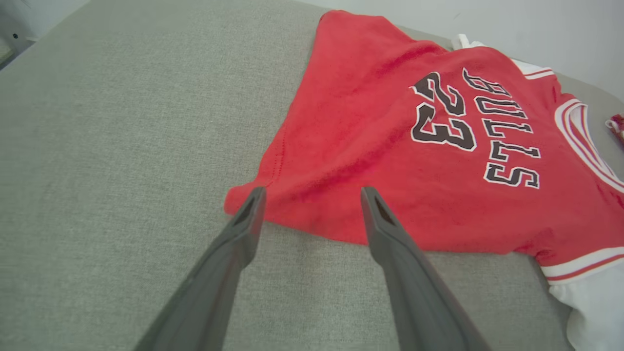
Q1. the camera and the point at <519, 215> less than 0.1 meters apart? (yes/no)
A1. no

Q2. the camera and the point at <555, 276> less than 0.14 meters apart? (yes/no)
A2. no

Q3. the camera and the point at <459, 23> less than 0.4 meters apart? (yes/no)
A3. no

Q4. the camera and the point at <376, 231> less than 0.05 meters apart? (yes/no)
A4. no

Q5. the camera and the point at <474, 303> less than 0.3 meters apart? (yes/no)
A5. yes

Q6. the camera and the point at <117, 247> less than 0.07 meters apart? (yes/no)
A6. no

